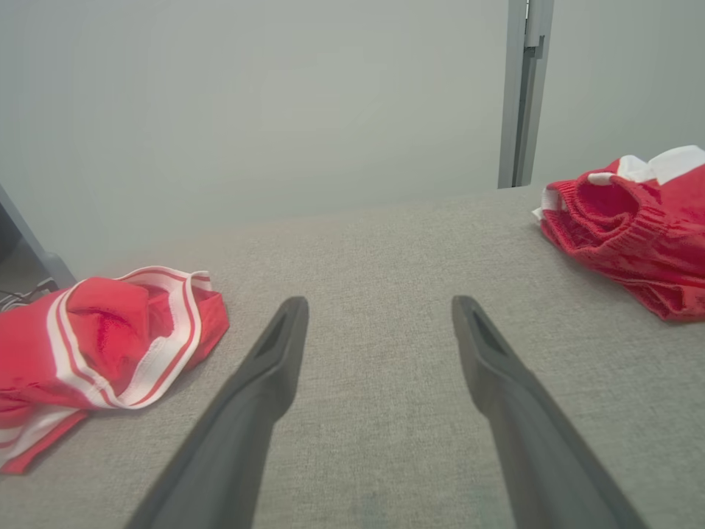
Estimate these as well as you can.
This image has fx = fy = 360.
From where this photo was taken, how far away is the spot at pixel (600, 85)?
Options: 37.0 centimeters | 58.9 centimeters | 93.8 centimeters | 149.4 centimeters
58.9 centimeters
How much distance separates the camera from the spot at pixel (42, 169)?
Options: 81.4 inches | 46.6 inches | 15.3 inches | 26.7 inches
26.7 inches
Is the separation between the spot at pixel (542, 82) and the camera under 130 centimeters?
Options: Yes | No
Yes
